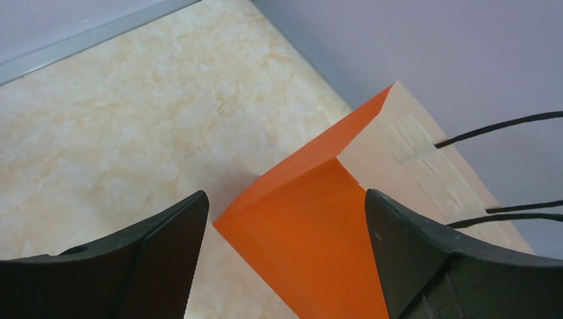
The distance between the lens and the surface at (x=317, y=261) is 0.270 meters.
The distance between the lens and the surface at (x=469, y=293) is 0.064 meters.
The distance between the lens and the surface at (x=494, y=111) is 0.527 meters.
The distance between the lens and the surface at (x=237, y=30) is 0.538 meters.
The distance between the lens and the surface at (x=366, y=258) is 0.221 meters.
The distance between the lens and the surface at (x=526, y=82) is 0.473 meters.
